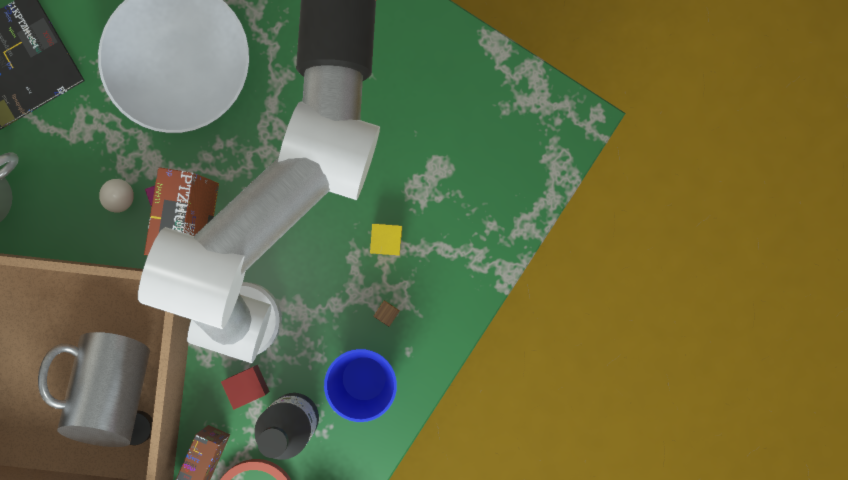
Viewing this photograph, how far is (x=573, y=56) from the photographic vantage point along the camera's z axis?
7.336ft

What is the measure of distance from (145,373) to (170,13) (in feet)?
1.411

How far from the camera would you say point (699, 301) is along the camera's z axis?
2228 millimetres

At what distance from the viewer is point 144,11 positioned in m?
1.588

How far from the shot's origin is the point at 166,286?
111.4 centimetres

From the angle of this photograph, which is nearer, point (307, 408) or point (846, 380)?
point (307, 408)

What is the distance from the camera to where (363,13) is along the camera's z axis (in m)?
1.182

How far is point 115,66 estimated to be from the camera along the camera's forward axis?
1.584 m

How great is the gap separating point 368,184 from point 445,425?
72.9 centimetres

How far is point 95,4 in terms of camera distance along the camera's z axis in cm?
161.0

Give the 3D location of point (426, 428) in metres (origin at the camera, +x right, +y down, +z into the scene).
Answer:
(0.004, 0.312, 2.224)

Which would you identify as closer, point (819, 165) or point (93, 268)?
point (93, 268)

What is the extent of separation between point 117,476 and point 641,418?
960 mm

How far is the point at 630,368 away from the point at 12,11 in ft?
3.774

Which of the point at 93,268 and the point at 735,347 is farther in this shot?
the point at 735,347

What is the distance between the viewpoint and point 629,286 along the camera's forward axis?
87.73 inches

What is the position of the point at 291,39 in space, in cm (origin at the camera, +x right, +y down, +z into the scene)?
(-15.9, -24.1, 160.9)

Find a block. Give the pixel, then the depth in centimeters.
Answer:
[245, 387], 155.5 centimeters

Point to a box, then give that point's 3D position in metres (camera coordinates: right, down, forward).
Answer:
[181,203], at (-0.257, -0.039, 1.423)
